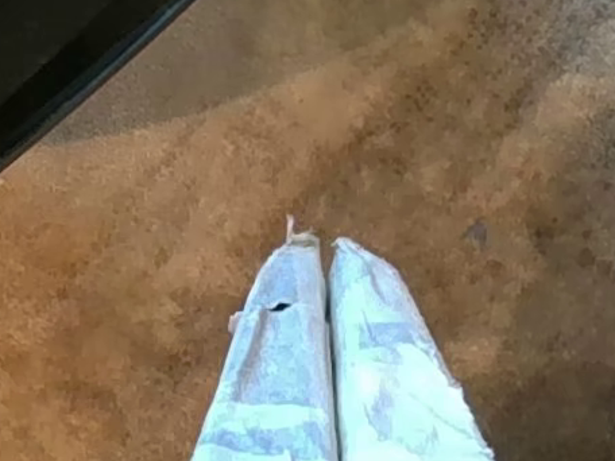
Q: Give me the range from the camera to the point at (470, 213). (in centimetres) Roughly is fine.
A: Around 56cm.
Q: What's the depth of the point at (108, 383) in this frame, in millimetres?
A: Around 559mm.
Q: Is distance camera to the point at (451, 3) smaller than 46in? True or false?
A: True.
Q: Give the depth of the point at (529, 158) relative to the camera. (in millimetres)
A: Around 563mm.
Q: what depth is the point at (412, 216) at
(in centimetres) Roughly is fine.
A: Around 56cm.
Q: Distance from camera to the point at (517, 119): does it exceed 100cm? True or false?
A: False.
